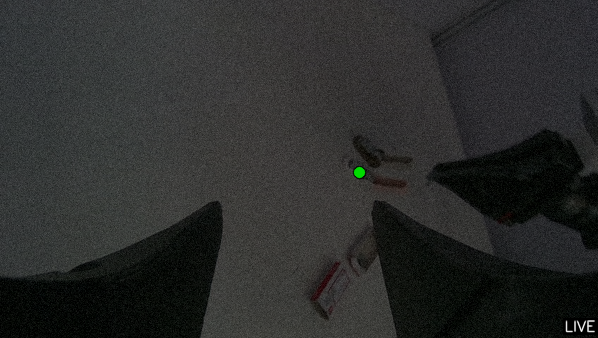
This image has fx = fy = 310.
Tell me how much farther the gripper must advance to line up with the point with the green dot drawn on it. Roughly 0.239 m
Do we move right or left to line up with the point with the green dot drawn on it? Right
